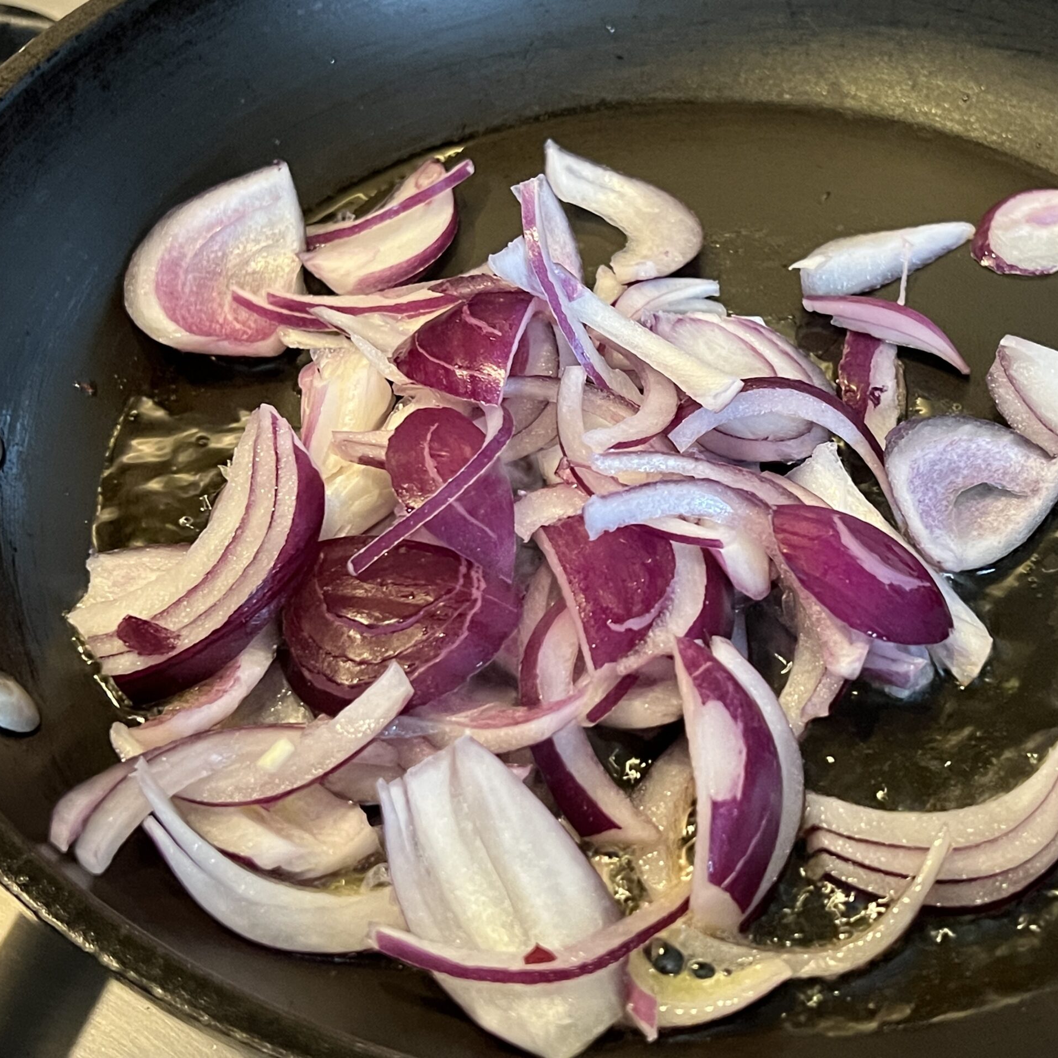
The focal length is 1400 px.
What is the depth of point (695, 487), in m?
0.246
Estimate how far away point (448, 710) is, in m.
0.241
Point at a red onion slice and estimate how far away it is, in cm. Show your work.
Location: (535, 956)
Opposite edges: (383, 954), (683, 915)
Apparent size = √((683 − 383)² + (954 − 915)²) = 303 px
True size ≈ 4.5 cm
Depth = focal length × true size ÷ apparent size = 1400 × 4.5 ÷ 303 = 20.8 cm
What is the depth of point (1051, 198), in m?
0.317
